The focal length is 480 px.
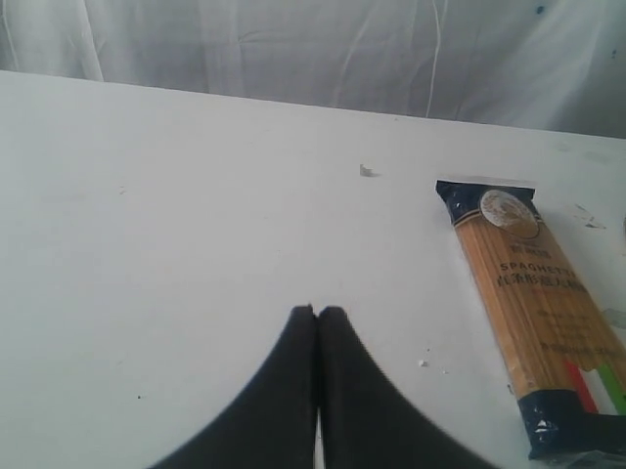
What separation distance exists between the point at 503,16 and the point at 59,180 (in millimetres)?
624

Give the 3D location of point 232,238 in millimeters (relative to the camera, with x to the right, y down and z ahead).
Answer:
(-70, 23, 426)

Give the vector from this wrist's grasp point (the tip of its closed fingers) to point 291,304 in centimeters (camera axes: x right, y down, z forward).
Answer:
(-1.6, 3.7, 24.3)

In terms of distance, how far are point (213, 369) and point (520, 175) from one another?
42.6 centimetres

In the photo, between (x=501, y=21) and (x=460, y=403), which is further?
(x=501, y=21)

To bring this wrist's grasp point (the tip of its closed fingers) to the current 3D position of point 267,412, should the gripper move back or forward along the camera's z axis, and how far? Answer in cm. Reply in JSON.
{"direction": "back", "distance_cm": 4.7}

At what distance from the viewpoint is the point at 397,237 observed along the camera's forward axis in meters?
0.446

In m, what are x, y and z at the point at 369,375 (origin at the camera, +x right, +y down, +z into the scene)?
(0.010, 0.028, 0.084)

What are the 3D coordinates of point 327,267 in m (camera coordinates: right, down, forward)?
(0.013, 0.046, 0.402)

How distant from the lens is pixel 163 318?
1.119ft

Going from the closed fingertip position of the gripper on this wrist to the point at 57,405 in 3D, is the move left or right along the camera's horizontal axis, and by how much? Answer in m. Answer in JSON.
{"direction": "left", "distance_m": 0.147}

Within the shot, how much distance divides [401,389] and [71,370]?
8.07 inches

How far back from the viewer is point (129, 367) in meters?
0.304

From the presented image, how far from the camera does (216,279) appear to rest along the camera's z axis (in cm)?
37.9

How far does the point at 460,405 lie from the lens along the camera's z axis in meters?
0.299

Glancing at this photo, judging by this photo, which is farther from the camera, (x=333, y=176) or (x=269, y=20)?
(x=269, y=20)

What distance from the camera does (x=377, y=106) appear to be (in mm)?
800

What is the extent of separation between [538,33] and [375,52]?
0.770 ft

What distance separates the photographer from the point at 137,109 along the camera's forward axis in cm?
64.8

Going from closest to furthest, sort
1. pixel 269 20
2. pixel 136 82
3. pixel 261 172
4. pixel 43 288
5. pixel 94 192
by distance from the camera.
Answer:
pixel 43 288 → pixel 94 192 → pixel 261 172 → pixel 269 20 → pixel 136 82

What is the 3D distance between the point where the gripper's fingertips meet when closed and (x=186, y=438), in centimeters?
18.8

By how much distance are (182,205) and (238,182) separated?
7.0 centimetres

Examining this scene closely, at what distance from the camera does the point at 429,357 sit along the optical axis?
331 millimetres

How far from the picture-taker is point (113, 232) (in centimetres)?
42.1

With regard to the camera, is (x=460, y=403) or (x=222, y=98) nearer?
(x=460, y=403)

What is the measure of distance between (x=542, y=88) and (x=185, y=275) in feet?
2.044

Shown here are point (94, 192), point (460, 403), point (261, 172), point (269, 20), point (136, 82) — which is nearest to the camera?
point (460, 403)
